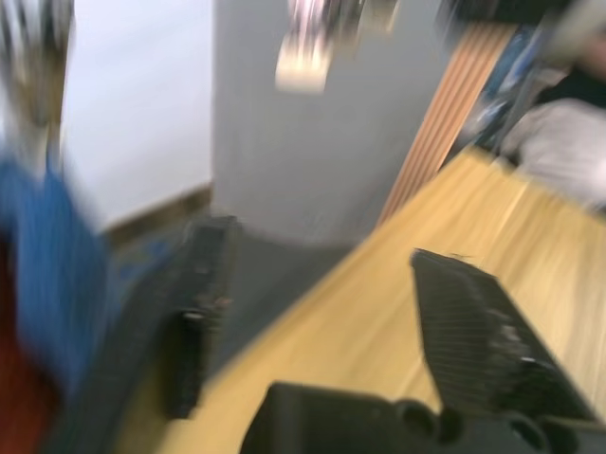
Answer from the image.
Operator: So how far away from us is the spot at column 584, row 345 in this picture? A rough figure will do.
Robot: 12 in
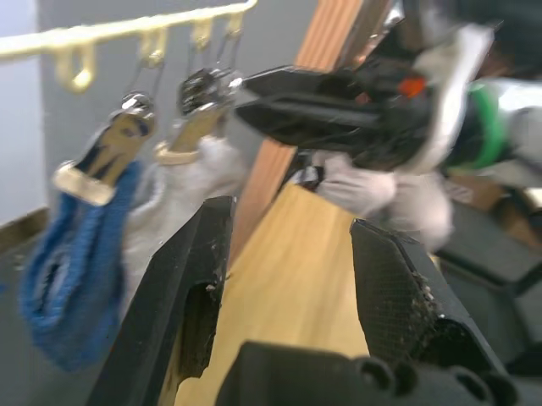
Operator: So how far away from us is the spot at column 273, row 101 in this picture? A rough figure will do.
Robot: 6 in
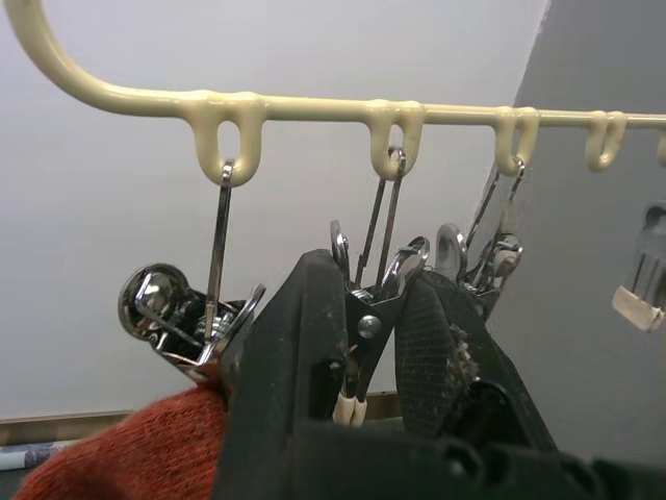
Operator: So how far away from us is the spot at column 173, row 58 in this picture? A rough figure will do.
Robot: 20 in
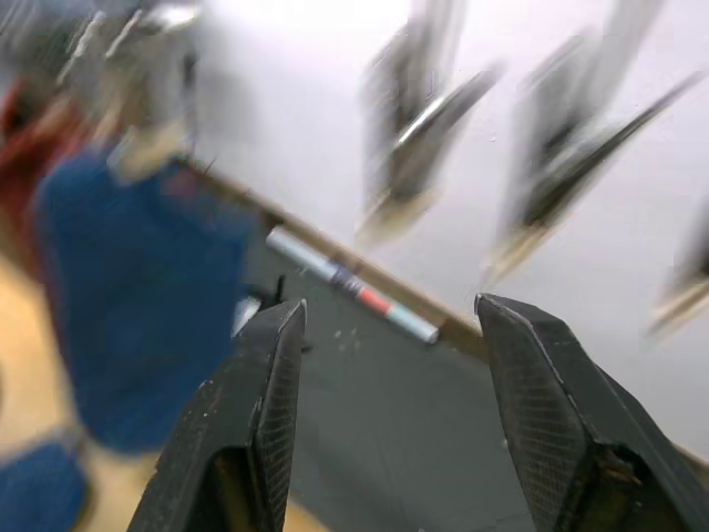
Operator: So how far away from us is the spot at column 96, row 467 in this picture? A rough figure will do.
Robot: 11 in
